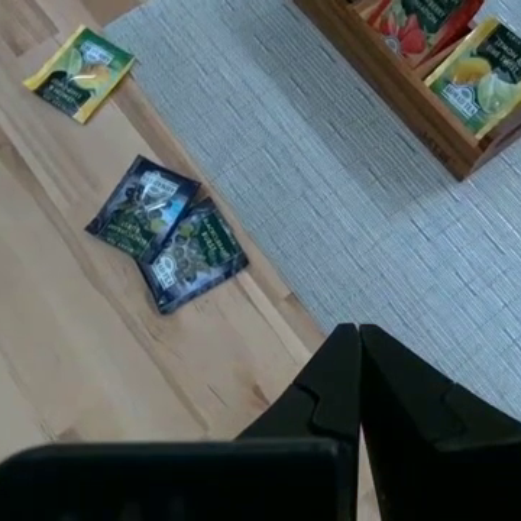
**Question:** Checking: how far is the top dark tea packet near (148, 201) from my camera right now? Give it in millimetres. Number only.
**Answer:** 371

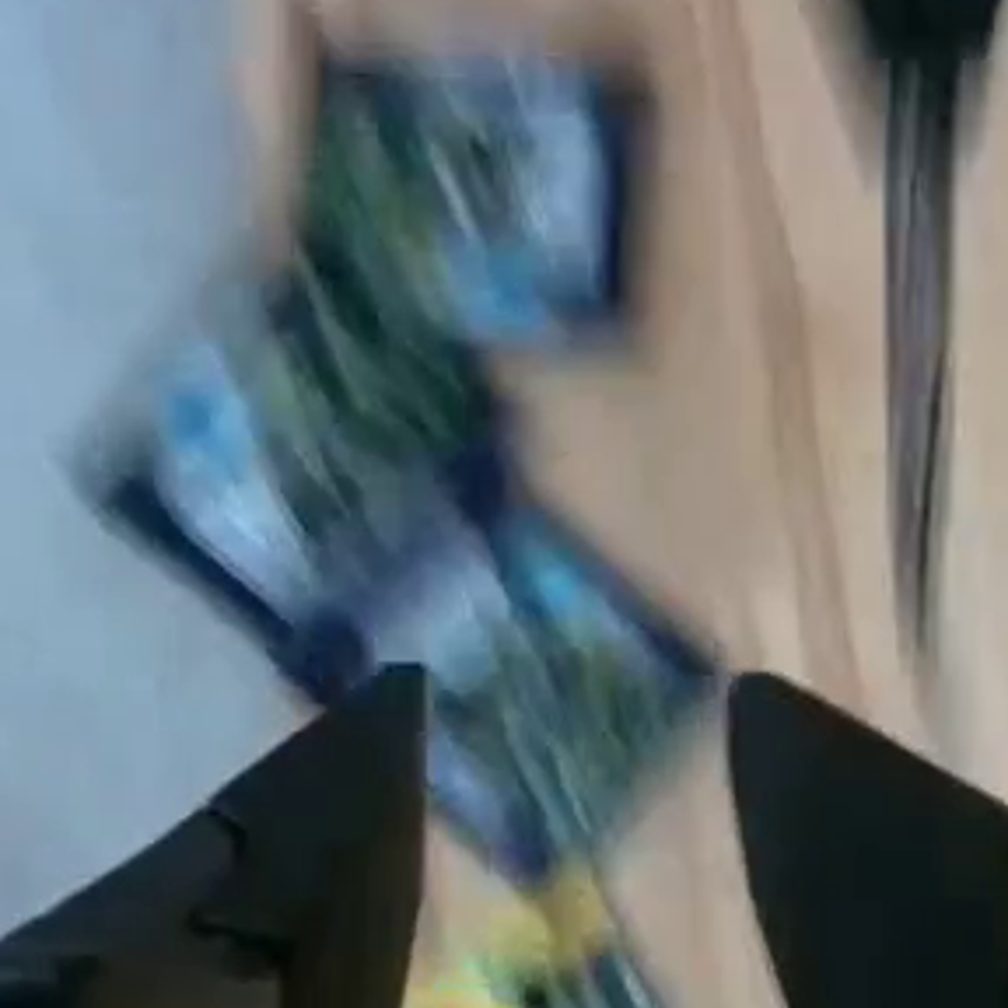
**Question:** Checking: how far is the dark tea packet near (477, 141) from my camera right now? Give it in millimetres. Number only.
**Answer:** 248

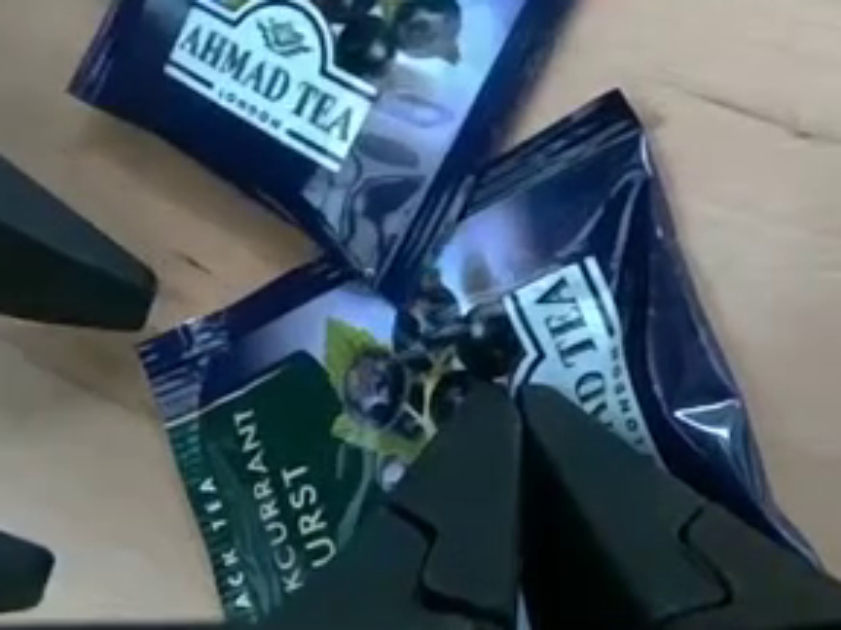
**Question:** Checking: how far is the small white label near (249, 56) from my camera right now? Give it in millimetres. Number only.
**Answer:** 109

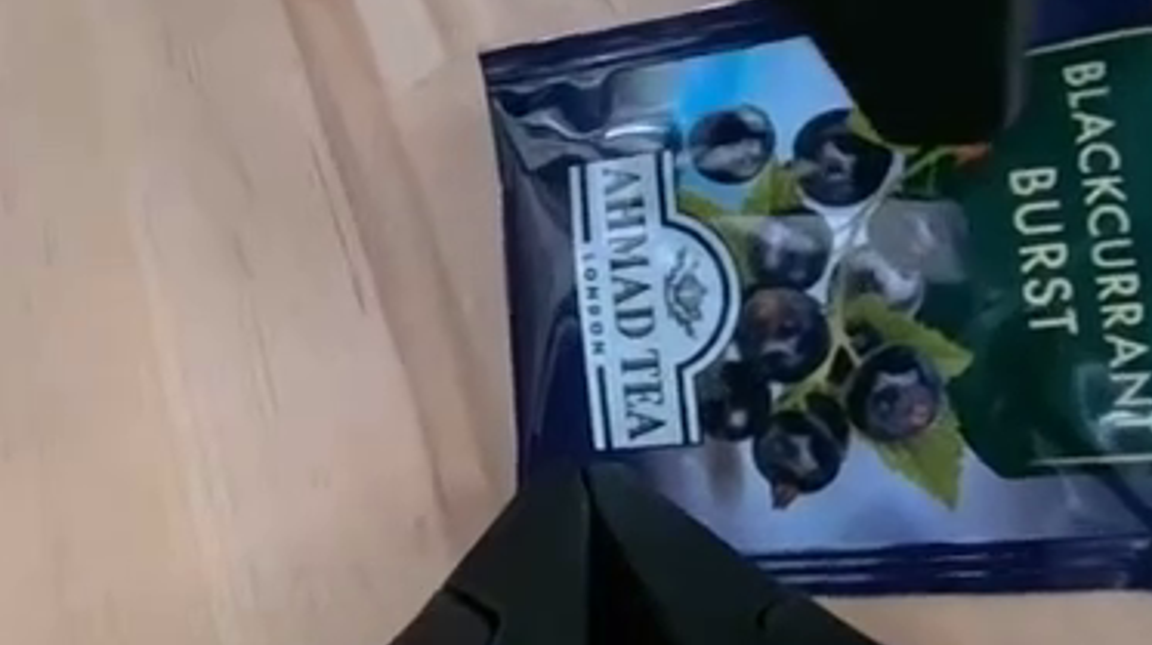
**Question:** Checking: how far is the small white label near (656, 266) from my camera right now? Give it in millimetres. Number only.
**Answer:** 113

